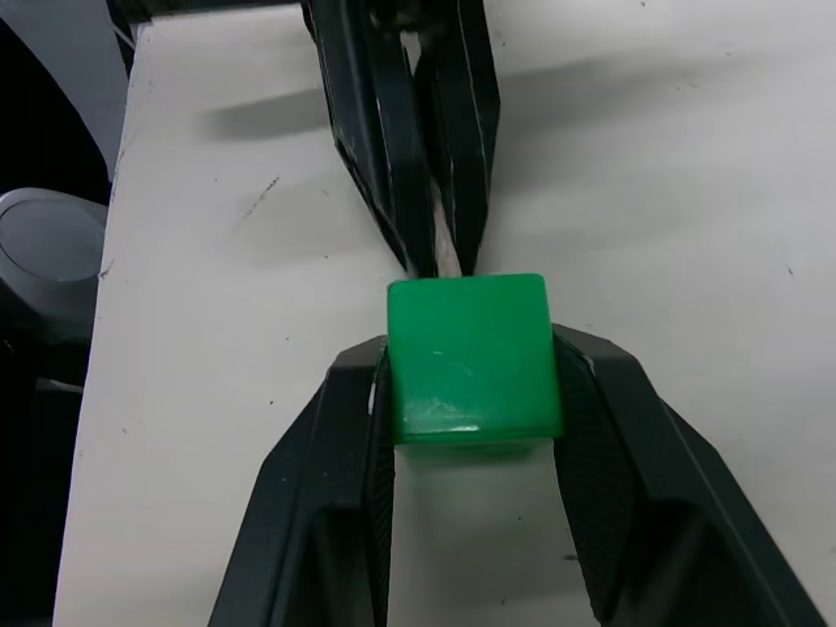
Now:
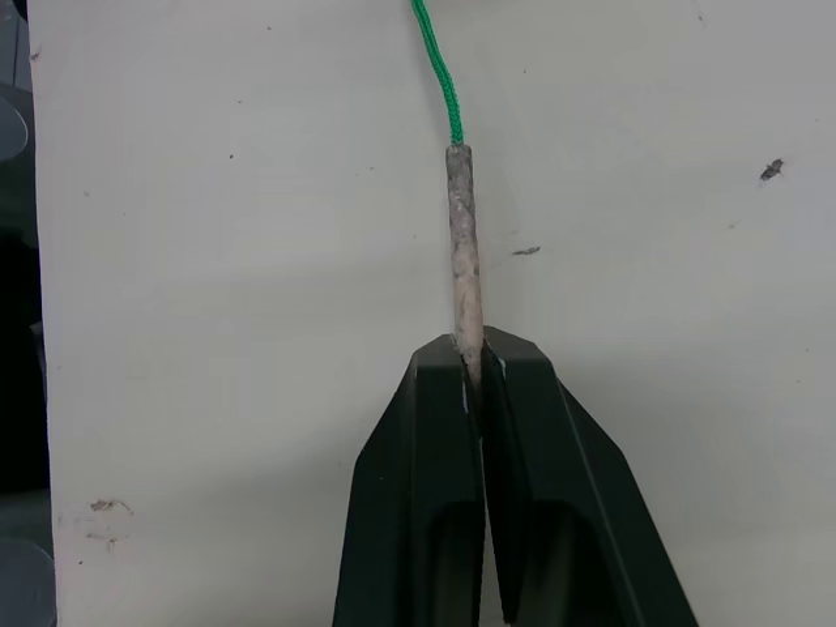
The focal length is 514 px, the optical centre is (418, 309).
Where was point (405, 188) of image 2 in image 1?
hidden
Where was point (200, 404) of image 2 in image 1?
out of view
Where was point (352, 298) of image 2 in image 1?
hidden
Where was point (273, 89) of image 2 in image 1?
[324, 313]
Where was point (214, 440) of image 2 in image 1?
out of view
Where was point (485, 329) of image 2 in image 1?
on the gripper
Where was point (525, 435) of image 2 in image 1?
on the gripper
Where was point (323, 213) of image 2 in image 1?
hidden
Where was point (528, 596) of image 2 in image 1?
on the gripper
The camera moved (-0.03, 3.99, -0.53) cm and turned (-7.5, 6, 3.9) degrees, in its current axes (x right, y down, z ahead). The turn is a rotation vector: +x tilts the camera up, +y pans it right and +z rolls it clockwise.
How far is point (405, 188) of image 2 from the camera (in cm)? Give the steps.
Match in image 1: hidden, so can't triangulate
Depth by eye ≈ 11.1 cm
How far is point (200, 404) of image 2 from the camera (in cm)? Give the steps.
Match in image 1: out of view, so can't triangulate
Depth by eye ≈ 10.1 cm
